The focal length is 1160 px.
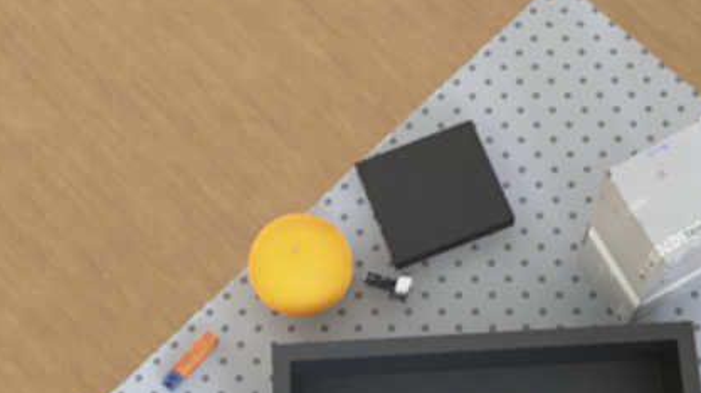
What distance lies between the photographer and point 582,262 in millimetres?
904

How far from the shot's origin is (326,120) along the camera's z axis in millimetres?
1832

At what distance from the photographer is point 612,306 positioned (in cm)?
88.3

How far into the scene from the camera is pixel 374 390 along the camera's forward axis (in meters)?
0.883

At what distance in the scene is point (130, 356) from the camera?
68.19 inches
